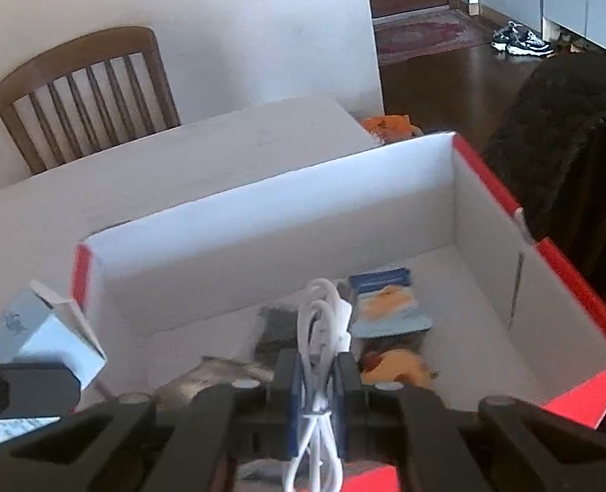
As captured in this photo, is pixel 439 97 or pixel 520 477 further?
pixel 439 97

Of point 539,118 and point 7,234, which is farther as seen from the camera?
point 539,118

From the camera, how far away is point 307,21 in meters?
1.241

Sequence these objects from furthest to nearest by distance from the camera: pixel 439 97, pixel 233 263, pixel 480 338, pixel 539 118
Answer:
pixel 439 97
pixel 539 118
pixel 233 263
pixel 480 338

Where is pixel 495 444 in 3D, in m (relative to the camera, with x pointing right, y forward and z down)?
(0.031, 0.074, 0.032)

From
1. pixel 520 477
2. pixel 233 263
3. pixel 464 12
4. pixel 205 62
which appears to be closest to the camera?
pixel 520 477

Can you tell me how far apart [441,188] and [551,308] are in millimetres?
140

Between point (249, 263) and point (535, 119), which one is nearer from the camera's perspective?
point (249, 263)

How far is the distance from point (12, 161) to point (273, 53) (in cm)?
76.9

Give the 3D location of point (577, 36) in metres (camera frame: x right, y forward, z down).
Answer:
(1.298, 2.063, -1.002)

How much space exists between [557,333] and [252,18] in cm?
115.6

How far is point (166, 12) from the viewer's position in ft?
3.722

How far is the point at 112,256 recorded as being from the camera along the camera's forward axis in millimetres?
348

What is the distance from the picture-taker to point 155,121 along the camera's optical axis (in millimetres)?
1249

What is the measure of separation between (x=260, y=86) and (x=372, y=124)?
321mm

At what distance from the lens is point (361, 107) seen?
1446mm

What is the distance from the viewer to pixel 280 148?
22.82 inches

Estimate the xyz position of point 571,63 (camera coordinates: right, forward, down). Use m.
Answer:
(0.356, 0.591, -0.244)

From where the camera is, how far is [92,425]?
0.252ft

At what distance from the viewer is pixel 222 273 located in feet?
1.250

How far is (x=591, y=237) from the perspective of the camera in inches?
26.61

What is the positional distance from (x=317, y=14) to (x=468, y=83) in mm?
1181

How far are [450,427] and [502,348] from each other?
28.5 cm
